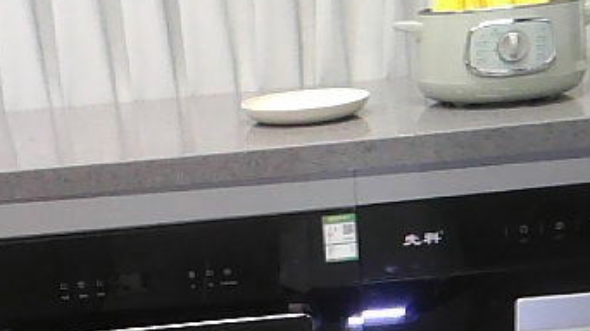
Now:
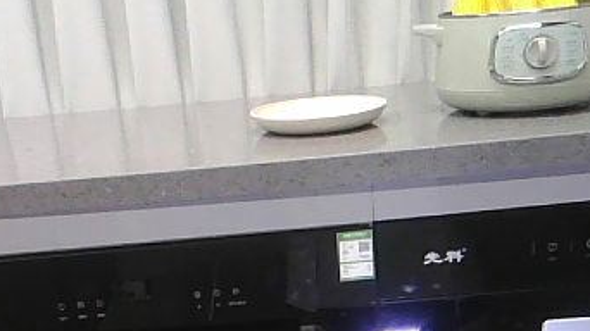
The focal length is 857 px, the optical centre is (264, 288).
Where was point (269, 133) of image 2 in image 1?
[259, 123]
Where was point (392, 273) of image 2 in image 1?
[374, 254]
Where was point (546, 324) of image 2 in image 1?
[518, 302]
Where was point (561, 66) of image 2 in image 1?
[532, 59]
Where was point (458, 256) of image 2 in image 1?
[435, 237]
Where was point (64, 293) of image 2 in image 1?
[66, 274]
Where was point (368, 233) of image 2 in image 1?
[351, 216]
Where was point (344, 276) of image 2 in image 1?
[329, 257]
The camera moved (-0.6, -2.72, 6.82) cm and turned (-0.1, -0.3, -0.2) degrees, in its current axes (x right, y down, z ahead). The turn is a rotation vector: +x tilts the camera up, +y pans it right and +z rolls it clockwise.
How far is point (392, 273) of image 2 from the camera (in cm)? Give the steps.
Match in image 1: (374, 254)
Lens distortion: small
Without the rotation = (374, 254) rotated by (0.1, 0.3, 0.2) degrees = (379, 253)
Parallax in y = 253 - 273 = -20 px
Pixels from centre = 253 - 288 = -35 px
Depth = (focal length · move down - pixels from centre · move ahead) / parallax = (857 · (-2.72) - (-35) · 6.82) / (-20) = (-2331.04 - (-238.7)) / (-20) = -2092.34 / (-20) = 104.6 cm
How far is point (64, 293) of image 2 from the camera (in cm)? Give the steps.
Match in image 1: (66, 274)
Lens distortion: small
Without the rotation = (66, 274) rotated by (0.1, 0.3, 0.2) degrees = (71, 272)
Parallax in y = 272 - 293 = -21 px
Pixels from centre = 272 - 288 = -16 px
Depth = (focal length · move down - pixels from centre · move ahead) / parallax = (857 · (-2.72) - (-16) · 6.82) / (-21) = (-2331.04 - (-109.12)) / (-21) = -2221.92 / (-21) = 105.8 cm
